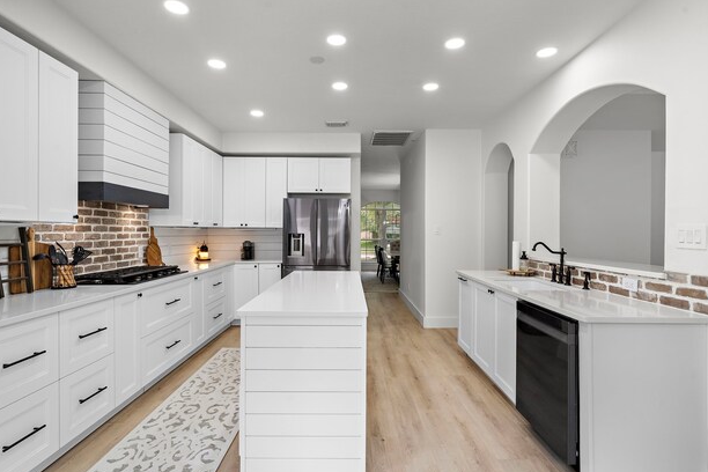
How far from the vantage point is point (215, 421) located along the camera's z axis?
232 cm

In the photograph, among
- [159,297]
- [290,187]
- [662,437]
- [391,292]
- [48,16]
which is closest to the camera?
[662,437]

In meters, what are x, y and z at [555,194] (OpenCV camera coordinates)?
(1.96, -0.40, 3.30)

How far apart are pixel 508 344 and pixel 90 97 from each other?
143 inches

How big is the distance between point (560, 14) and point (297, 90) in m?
2.24

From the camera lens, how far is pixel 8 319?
1.60 metres

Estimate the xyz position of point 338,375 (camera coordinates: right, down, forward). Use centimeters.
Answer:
(-8, 69, 170)

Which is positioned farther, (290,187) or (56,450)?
(290,187)

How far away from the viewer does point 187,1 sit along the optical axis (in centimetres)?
208

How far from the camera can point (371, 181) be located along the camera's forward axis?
32.3ft

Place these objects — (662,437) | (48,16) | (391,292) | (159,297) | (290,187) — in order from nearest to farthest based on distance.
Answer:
(662,437)
(48,16)
(159,297)
(290,187)
(391,292)

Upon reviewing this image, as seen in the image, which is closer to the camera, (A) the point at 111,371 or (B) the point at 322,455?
(B) the point at 322,455

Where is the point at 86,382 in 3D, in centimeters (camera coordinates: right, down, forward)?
(-162, 88, 208)

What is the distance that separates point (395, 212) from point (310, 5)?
32.2 feet

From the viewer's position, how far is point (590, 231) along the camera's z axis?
13.7 feet

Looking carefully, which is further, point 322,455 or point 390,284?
point 390,284

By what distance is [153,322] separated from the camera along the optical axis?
9.07 feet

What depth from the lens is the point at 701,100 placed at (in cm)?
172

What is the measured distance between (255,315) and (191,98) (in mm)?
2988

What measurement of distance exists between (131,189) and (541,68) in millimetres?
3649

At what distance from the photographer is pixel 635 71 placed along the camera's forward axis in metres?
2.12

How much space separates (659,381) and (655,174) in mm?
4855

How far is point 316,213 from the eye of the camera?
183 inches
